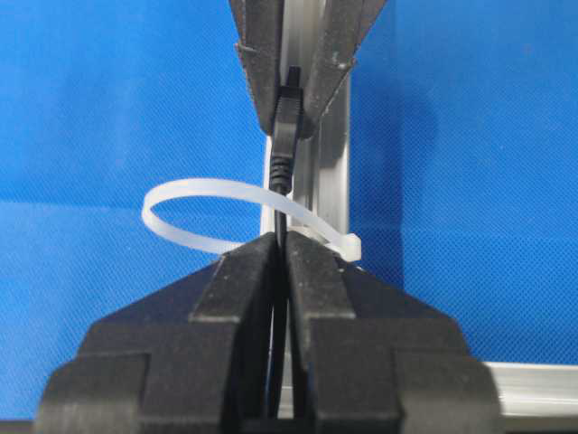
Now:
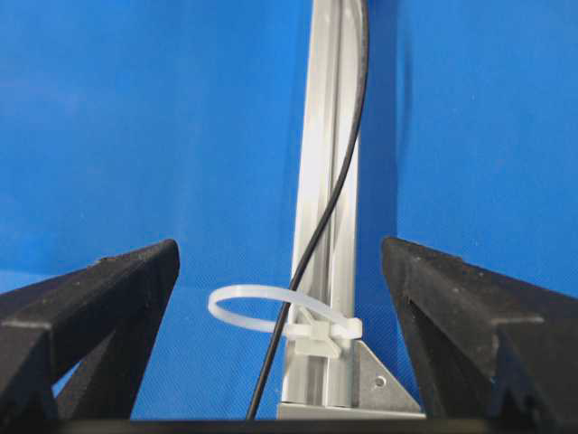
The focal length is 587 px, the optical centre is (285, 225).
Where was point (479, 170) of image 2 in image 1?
[499, 61]
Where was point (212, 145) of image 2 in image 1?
[163, 38]
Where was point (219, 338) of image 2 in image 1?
[174, 275]
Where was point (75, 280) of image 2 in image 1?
on the gripper
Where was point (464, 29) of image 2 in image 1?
out of view
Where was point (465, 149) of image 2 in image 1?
[481, 37]
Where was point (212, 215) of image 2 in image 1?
[164, 123]
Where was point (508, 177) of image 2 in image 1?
[537, 69]
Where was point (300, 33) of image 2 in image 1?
out of view
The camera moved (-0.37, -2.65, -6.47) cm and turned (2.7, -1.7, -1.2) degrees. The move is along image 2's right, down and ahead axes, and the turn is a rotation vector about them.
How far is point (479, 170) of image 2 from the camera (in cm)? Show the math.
Same point in image 1: (499, 61)
Lens distortion: small
Without the rotation = (499, 61) rotated by (-2.7, 1.7, 1.2) degrees = (519, 93)
Shift in y = 93 - 170 = -77 px
Pixels from centre = 93 - 225 = -132 px
Depth = (focal length · move down - pixels from centre · move ahead) / shift = (587 · (-2.65) - (-132) · (-6.47)) / (-77) = (-1555.55 - 854.04) / (-77) = -2409.59 / (-77) = 31.3 cm
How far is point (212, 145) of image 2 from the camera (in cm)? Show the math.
Same point in image 1: (163, 38)
Lens distortion: small
Without the rotation = (163, 38) rotated by (-2.7, 1.7, 1.2) degrees = (186, 67)
Shift in y = 67 - 145 = -78 px
Pixels from centre = 67 - 225 = -158 px
Depth = (focal length · move down - pixels from centre · move ahead) / shift = (587 · (-2.65) - (-158) · (-6.47)) / (-78) = (-1555.55 - 1022.26) / (-78) = -2577.81 / (-78) = 33.0 cm
